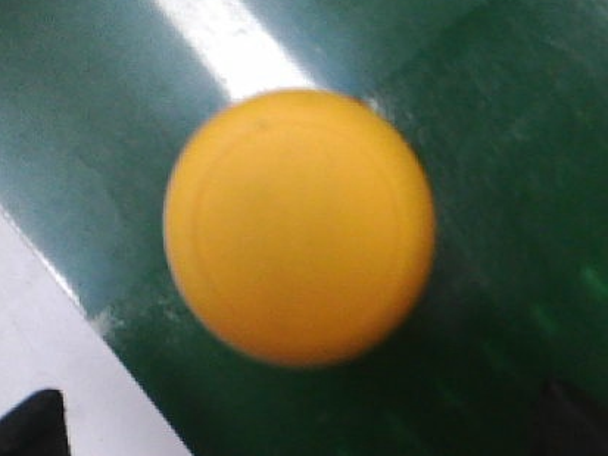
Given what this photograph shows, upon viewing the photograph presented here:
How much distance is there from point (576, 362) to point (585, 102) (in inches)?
2.43

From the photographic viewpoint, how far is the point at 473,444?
17.7 centimetres

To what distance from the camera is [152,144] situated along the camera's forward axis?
17.7cm

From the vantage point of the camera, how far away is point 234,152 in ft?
0.38

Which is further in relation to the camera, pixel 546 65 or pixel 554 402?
pixel 546 65

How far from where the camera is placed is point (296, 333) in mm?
115

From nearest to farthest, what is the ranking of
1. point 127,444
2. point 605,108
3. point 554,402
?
point 554,402 → point 605,108 → point 127,444

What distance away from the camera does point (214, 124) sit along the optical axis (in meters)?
0.12

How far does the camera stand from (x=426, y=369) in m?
0.18

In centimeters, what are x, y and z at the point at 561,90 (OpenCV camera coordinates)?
(6.0, -3.2, 17.1)

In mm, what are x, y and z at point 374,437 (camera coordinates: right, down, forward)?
(17, 52, 178)

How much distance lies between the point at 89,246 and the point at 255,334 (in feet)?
0.26

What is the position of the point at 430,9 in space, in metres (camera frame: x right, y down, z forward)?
(0.030, -0.051, 0.172)

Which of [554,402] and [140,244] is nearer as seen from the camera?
[554,402]

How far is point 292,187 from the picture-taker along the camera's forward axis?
114mm

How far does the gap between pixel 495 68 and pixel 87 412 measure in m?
0.18

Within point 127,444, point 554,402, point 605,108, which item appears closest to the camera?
point 554,402

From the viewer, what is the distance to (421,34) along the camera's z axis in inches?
6.77

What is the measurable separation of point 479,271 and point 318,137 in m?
0.08

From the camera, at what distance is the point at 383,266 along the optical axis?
114mm

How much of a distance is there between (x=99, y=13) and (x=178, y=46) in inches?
0.82

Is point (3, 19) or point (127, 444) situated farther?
point (127, 444)

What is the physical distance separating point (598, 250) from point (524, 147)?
0.03 m
